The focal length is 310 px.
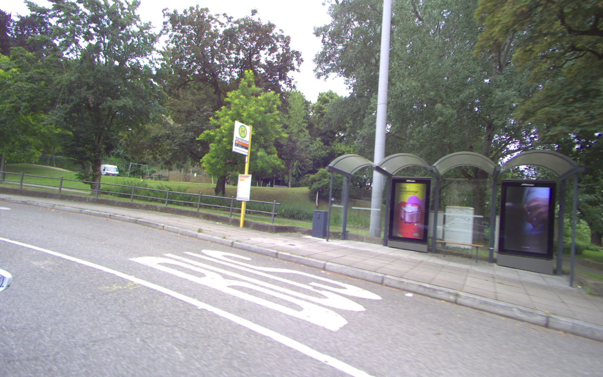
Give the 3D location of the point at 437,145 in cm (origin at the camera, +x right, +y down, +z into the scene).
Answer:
(698, -257, 1614)

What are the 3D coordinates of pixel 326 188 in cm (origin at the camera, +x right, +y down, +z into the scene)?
(241, -80, 3209)

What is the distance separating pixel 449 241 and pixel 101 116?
54.1 feet

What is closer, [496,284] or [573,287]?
[496,284]

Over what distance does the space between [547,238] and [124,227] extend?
11.4m

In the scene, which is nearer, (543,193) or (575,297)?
(575,297)

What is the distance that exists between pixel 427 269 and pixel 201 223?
7425 mm

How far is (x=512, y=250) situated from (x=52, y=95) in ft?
64.6

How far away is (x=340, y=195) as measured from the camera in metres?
32.2

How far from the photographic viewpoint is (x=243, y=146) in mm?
10742

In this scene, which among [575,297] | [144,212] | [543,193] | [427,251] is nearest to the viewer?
[575,297]

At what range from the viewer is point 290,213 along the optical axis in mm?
22358

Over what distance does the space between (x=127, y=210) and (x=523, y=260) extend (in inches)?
528

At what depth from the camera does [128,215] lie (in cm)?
1010

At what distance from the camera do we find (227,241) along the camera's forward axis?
771 centimetres

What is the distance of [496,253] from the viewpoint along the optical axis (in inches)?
362

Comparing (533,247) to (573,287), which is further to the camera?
(533,247)

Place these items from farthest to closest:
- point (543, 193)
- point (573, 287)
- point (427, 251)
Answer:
point (427, 251)
point (543, 193)
point (573, 287)

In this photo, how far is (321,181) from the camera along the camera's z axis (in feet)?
107

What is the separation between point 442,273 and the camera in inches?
257

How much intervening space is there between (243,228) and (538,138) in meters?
8.59

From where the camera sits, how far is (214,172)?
14.8 metres

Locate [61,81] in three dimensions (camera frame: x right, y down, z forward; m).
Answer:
(-12.03, -5.53, 15.43)
